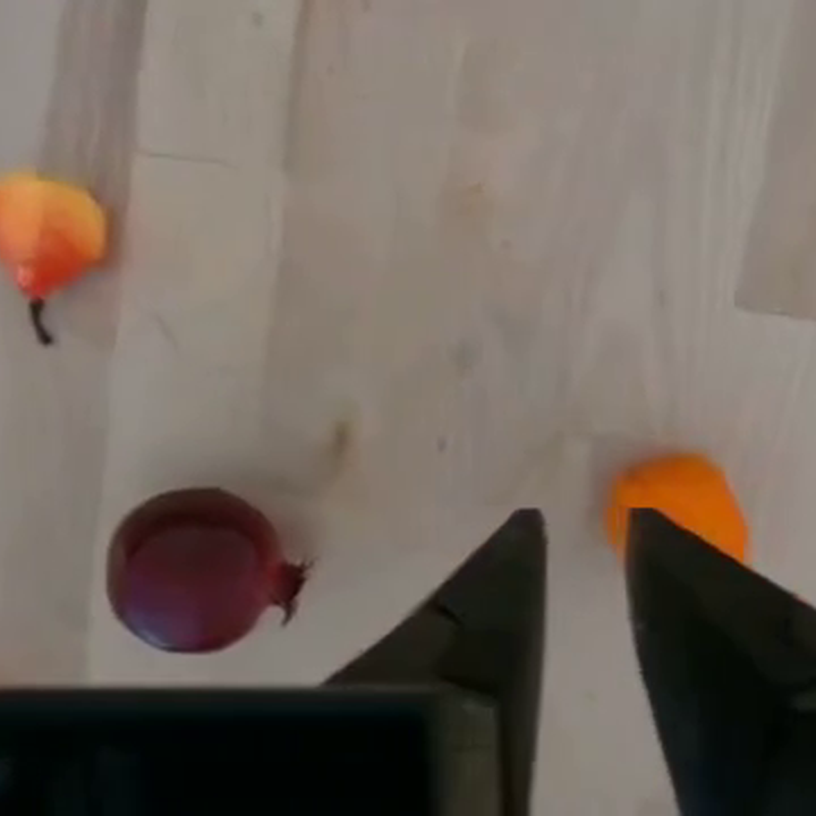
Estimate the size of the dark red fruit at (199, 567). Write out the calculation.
Physical size ≈ 4.7 cm
Edge pixels: (167, 491), (231, 642)
Size in the image = √((231 - 167)² + (642 - 491)²) = 164 px
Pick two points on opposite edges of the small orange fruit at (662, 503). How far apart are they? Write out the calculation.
Physical size ≈ 3.7 cm
Edge pixels: (611, 501), (740, 508)
Size in the image = √((740 - 611)² + (508 - 501)²) = 129 px
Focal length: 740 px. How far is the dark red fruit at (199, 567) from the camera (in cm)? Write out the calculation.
Depth = focal length · physical size / size in the image = 740 · 4.7 / 164 = 21.2 cm
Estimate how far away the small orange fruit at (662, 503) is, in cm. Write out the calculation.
Depth = focal length · physical size / size in the image = 740 · 3.7 / 129 = 21.2 cm
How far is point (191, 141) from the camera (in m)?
0.219
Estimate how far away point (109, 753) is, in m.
0.035
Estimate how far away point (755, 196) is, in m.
0.222
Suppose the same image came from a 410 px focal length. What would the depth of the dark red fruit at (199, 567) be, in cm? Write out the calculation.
Depth = focal length · physical size / size in the image = 410 · 4.7 / 164 = 11.8 cm
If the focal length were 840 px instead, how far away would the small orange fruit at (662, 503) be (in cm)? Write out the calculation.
Depth = focal length · physical size / size in the image = 840 · 3.7 / 129 = 24.1 cm
